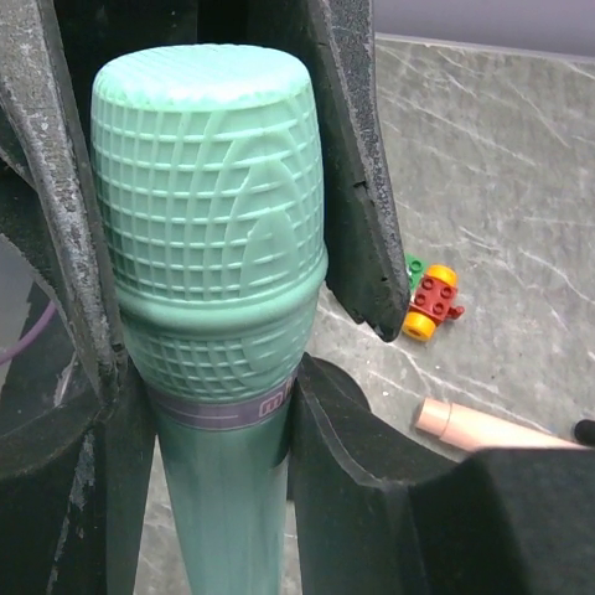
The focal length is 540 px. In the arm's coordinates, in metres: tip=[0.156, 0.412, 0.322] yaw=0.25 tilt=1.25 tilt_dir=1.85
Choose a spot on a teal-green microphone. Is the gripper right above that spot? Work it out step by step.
Teal-green microphone: pixel (205, 136)
Spot straight below the gripper: (222, 362)
Offset right in the image ≈ 0.007 m (as if seen from straight overhead; perspective puts the point's pixel left of the landing spot)
Offset up in the image ≈ 0.012 m
Image right, in the arm's axes = (cos(yaw), sin(yaw)) = (cos(0.25), sin(0.25)) = (0.969, 0.247)
Image up, in the arm's axes = (-sin(yaw), cos(yaw)) = (-0.247, 0.969)
Move = offset right × image right + offset up × image up = 0.007 × (0.969, 0.247) + 0.012 × (-0.247, 0.969) = (0.004, 0.013) m
New position = tip + move = (0.156, 0.412) + (0.004, 0.013) = (0.160, 0.425) m
Length of the move = √(0.004² + 0.013²) = 0.014 m
Lined up (within 0.02 m)? 0.014 < 0.02, so yes
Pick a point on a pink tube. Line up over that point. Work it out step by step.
Pink tube: pixel (464, 428)
Spot straight below the gripper: (222, 362)
Offset right in the image ≈ 0.152 m
Offset up in the image ≈ 0.021 m (as if seen from straight overhead; perspective puts the point's pixel below the landing spot)
Image right, in the arm's axes = (cos(yaw), sin(yaw)) = (cos(0.25), sin(0.25)) = (0.969, 0.247)
Image up, in the arm's axes = (-sin(yaw), cos(yaw)) = (-0.247, 0.969)
Move = offset right × image right + offset up × image up = 0.152 × (0.969, 0.247) + 0.021 × (-0.247, 0.969) = (0.142, 0.058) m
New position = tip + move = (0.156, 0.412) + (0.142, 0.058) = (0.298, 0.470) m
Length of the move = √(0.142² + 0.058²) = 0.153 m
Already lined up (within 0.02 m)? 0.153 ≥ 0.02, so no
